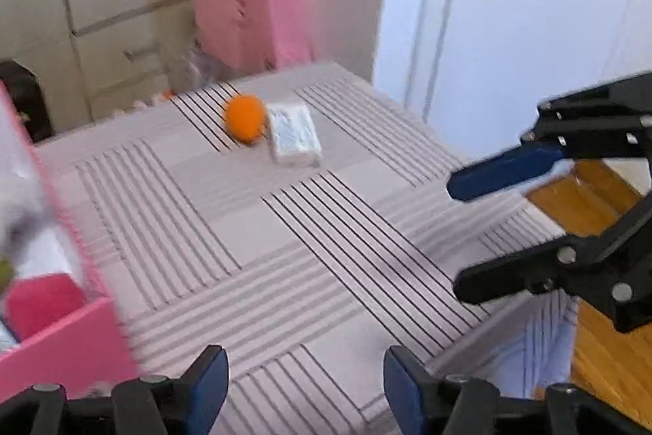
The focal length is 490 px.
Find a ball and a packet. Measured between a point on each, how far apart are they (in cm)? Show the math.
Ball: pixel (244, 116), depth ≈ 45.7 cm
Packet: pixel (293, 136), depth ≈ 45.0 cm
Gap in the image plane ≈ 5.2 cm
Depth gap = 45.7 - 45.0 = 0.7 cm
Straight-line distance = sqrt(gap in the image plane^2 + depth gap^2) = sqrt(5.2^2 + 0.7^2) = 5.2 cm
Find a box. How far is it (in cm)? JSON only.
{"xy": [86, 342], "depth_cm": 20.3}
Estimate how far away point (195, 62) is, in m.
1.164
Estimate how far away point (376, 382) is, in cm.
30.4
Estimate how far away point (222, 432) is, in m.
0.276
